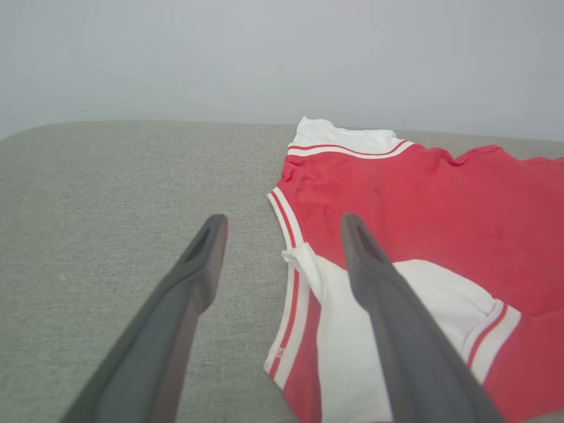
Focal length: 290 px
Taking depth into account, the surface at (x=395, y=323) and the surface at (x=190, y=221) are 8.5 in apart.
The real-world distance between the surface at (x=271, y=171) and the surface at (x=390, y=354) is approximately 10.5 in.
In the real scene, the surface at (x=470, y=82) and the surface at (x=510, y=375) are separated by 22.2 in, point to point.
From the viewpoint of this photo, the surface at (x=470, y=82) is 21.4 in away.
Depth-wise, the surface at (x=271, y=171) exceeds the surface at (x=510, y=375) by 5.5 in.
